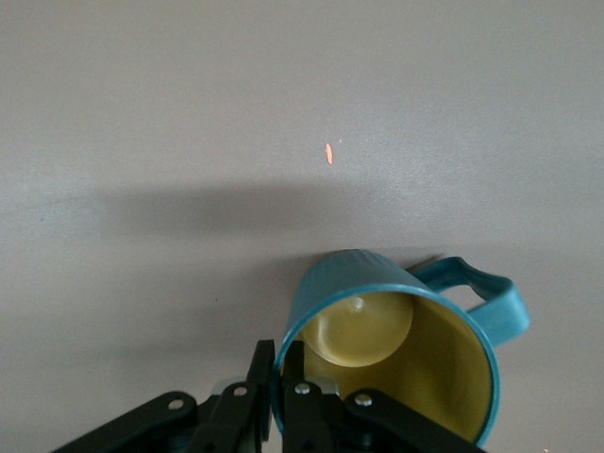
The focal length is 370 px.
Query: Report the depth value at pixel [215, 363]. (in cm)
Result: ~22.8cm.
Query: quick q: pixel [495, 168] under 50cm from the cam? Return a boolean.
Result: True
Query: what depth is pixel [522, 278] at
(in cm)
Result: ~21.5cm.
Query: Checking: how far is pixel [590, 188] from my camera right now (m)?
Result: ~0.208m.
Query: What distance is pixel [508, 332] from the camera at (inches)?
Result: ~6.1in.
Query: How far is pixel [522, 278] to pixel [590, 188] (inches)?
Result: ~2.5in.
